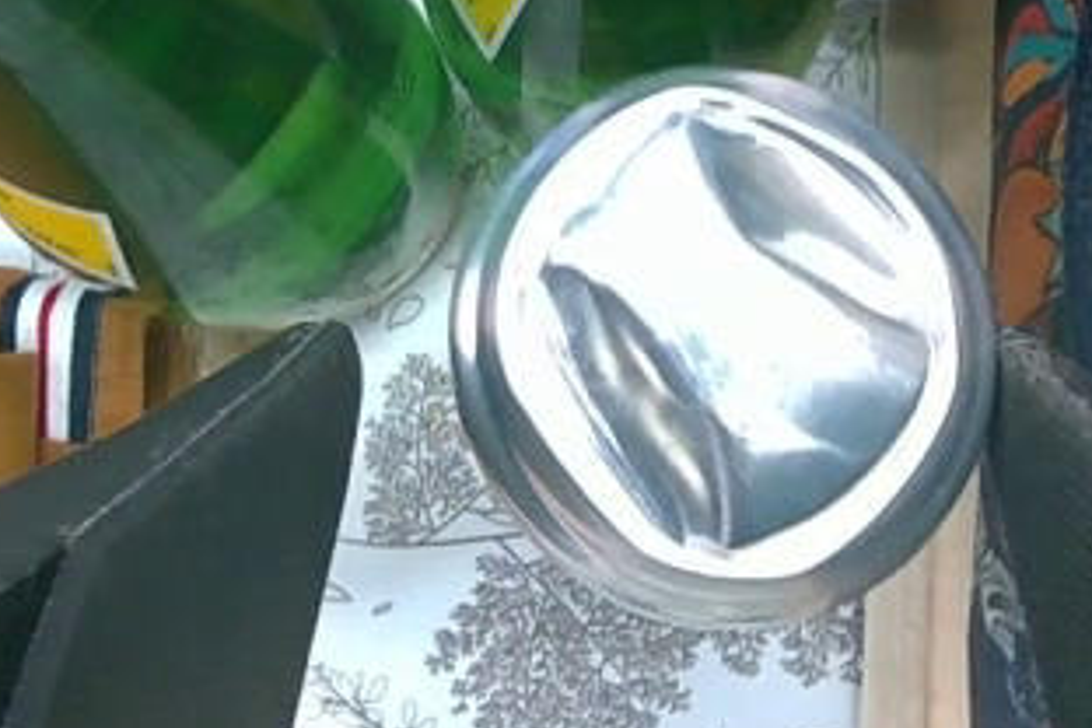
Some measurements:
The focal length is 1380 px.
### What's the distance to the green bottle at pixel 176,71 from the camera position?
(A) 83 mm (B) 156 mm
(B)

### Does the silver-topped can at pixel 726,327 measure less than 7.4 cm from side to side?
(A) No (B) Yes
(B)

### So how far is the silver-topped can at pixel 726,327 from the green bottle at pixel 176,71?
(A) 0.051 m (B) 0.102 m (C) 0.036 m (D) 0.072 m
(D)

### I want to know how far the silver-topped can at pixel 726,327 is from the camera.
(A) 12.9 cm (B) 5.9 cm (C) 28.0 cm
(A)

